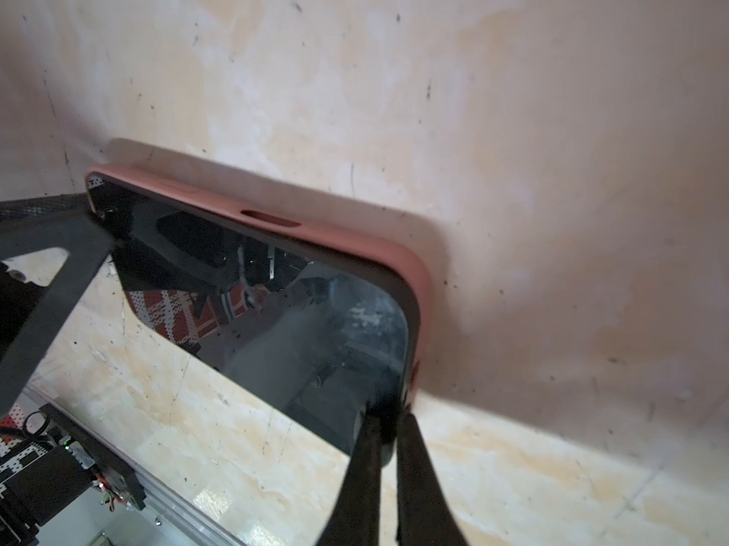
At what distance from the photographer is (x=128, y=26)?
3.83 inches

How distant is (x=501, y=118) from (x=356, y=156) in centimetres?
3.5

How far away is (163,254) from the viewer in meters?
0.120

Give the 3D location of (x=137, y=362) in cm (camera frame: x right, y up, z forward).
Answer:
(-15.5, -5.8, 22.6)

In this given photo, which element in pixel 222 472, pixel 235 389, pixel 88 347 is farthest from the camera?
pixel 88 347

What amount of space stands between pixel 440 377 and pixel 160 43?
4.97 inches

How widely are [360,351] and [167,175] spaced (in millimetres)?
95

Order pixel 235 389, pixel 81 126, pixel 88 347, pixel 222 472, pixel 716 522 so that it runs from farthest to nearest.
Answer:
1. pixel 88 347
2. pixel 222 472
3. pixel 235 389
4. pixel 81 126
5. pixel 716 522

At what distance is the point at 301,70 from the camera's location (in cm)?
7.5

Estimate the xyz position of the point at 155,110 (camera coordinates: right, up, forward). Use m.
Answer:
(-0.069, 0.051, 0.107)

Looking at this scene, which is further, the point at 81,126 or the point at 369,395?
the point at 81,126

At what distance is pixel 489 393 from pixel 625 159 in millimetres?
65

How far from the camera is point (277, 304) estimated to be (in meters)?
0.098

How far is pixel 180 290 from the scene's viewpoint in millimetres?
124

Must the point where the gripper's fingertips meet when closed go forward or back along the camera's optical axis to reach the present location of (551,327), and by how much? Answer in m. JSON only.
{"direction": "back", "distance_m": 0.024}

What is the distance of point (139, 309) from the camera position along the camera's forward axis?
149mm

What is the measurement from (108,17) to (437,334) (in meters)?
0.137

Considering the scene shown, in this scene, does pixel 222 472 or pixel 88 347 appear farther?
pixel 88 347

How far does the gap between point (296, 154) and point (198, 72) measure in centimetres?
3.8

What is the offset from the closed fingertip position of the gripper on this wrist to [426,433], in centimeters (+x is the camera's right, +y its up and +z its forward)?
(1.6, -0.6, 1.5)

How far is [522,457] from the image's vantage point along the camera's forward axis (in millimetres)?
93

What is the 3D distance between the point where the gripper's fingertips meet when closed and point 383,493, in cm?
6.7

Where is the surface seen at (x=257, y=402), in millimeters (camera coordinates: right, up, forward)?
(-54, -63, 164)

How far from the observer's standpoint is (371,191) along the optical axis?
0.260 feet

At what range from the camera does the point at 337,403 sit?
103 mm

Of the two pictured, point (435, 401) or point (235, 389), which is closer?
point (435, 401)

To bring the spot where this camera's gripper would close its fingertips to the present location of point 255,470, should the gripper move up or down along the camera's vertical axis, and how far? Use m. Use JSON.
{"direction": "down", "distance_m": 0.070}
